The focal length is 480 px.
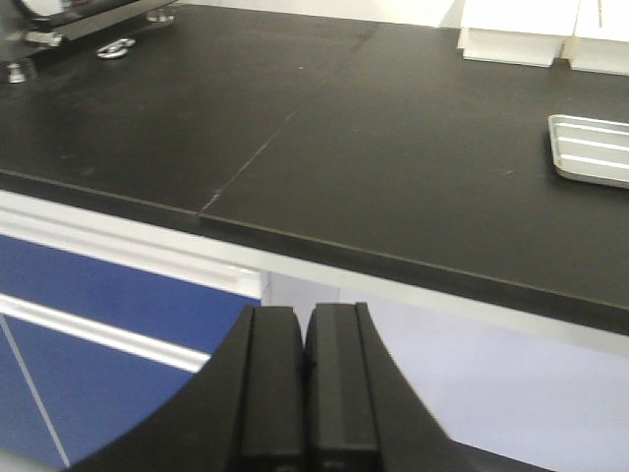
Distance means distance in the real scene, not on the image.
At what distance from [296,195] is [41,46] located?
1.569 ft

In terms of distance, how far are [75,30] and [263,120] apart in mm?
408

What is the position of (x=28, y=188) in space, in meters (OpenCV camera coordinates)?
(-0.274, -0.027, 0.484)

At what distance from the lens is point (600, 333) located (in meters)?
0.34

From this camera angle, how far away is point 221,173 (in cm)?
47.6

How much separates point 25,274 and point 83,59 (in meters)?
0.36

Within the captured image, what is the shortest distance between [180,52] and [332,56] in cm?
24.8

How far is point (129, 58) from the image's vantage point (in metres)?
0.77

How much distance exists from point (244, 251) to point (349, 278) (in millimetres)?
96

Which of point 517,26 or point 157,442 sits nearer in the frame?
point 157,442

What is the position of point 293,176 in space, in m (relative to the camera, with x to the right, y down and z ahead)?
(-0.011, -0.038, 0.472)

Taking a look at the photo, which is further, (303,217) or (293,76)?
(293,76)

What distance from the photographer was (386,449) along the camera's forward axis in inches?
2.71

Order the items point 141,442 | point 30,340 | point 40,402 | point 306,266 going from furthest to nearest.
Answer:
point 40,402, point 30,340, point 306,266, point 141,442

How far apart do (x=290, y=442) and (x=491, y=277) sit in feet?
1.01

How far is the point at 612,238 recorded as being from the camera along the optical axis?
39.0 centimetres

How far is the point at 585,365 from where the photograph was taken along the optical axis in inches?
31.23

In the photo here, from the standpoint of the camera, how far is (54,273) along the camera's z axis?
578 millimetres

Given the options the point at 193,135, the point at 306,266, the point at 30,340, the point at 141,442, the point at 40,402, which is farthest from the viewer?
the point at 40,402

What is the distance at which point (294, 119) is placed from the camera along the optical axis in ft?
1.90

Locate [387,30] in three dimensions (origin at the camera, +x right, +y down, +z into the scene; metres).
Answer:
(0.156, -0.346, 0.912)

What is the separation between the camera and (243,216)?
41.7cm
